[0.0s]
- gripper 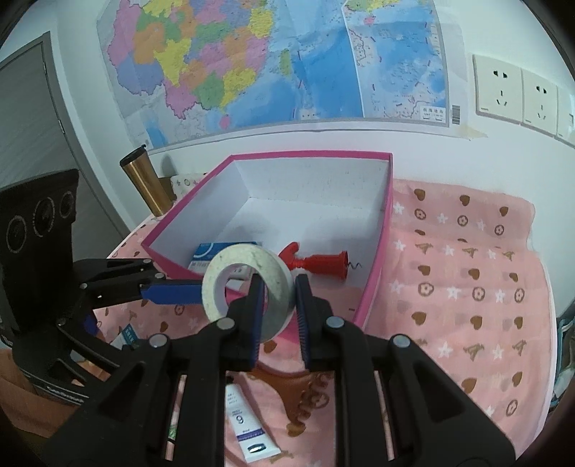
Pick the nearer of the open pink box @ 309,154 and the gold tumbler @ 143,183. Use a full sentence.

In the depth comparison of the open pink box @ 309,154 and the gold tumbler @ 143,183, the closer one is the open pink box.

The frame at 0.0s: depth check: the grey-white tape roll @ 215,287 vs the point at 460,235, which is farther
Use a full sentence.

Of the grey-white tape roll @ 215,287 and the point at 460,235, the more remote from the camera is the point at 460,235.

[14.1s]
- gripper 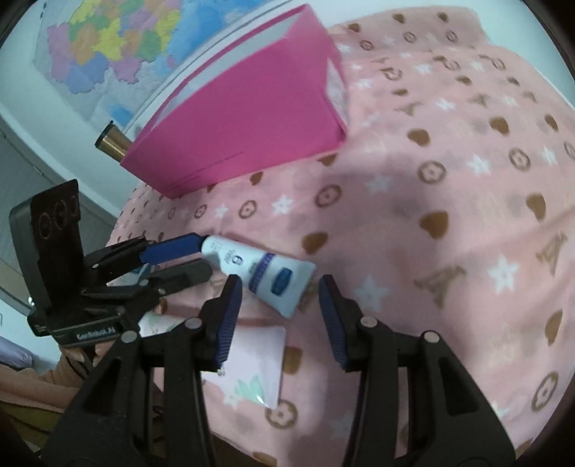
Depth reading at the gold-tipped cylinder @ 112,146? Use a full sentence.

The distance between the lens and the gold-tipped cylinder @ 112,146 is 0.434 meters.

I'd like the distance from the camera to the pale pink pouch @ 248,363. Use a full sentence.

From where the picture was taken, the pale pink pouch @ 248,363 is about 0.119 meters away.

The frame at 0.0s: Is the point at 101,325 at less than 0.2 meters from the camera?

No

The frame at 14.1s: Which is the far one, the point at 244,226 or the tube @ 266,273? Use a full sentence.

Checking the point at 244,226 against the tube @ 266,273, the farther from the camera turns out to be the point at 244,226.

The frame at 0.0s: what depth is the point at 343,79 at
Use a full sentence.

Along the camera's viewing axis, the point at 343,79 is 0.254 meters out.

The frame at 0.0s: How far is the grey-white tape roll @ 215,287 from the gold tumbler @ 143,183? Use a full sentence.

A straight line from the grey-white tape roll @ 215,287 to the gold tumbler @ 143,183 would be 0.501 meters long.

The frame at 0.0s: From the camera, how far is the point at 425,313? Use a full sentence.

The point at 425,313 lies at roughly 0.199 meters from the camera.

